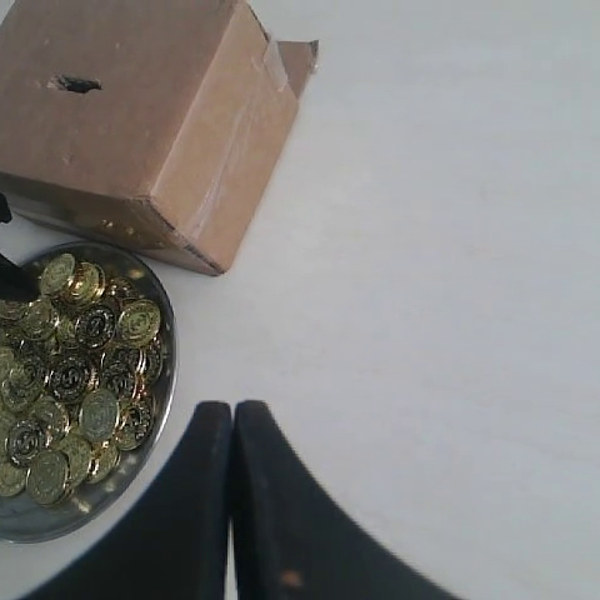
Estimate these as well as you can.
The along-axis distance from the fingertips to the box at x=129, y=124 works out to 26 centimeters.
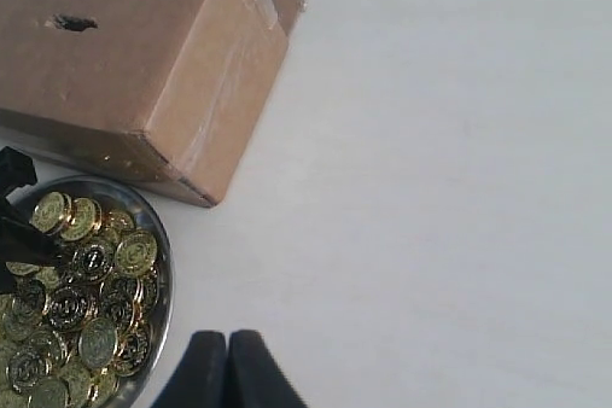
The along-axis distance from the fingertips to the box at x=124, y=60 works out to 26 centimeters.
